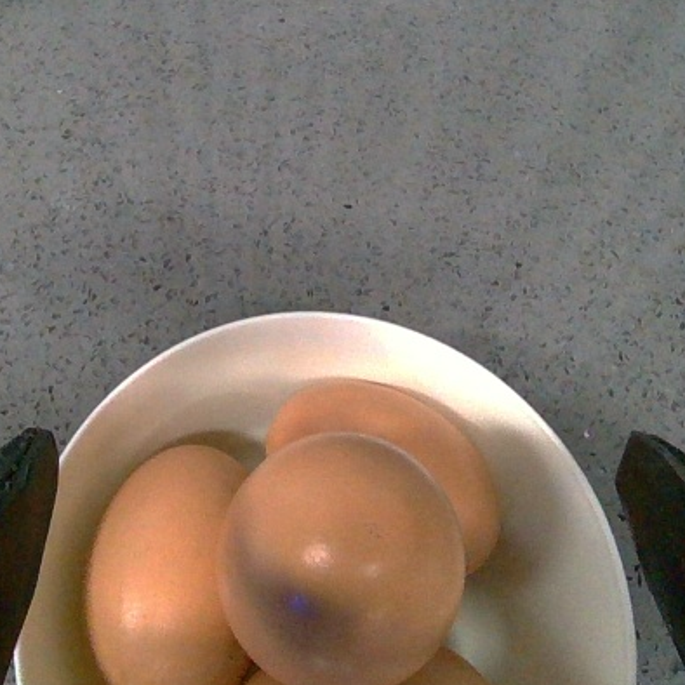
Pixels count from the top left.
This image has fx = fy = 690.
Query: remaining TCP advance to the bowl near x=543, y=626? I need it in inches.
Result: The bowl near x=543, y=626: 0.7 inches.
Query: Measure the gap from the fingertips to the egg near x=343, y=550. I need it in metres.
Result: The fingertips are 0.015 metres from the egg near x=343, y=550.
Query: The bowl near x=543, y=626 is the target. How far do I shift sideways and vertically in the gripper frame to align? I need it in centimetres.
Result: In the end effector's frame, pointing the fingers straight at the bowl near x=543, y=626 calls for a shift of 5.1 centimetres to the right and 6.5 centimetres down.
